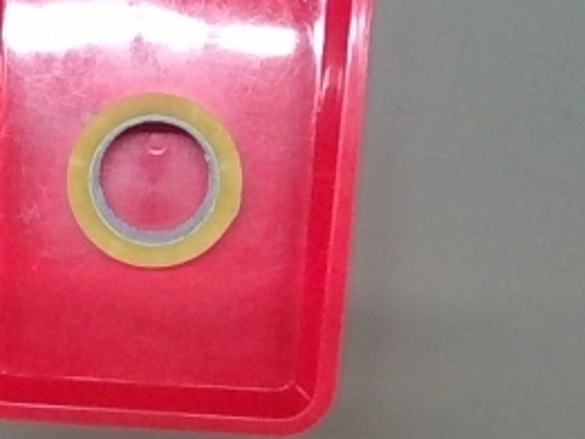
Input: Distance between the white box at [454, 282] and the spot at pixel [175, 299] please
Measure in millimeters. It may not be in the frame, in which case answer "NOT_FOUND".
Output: NOT_FOUND
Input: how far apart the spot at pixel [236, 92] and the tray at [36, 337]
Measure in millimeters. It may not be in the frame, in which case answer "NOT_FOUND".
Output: 220mm
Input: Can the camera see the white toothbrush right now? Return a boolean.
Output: false
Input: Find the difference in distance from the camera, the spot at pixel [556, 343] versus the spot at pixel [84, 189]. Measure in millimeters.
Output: 88mm
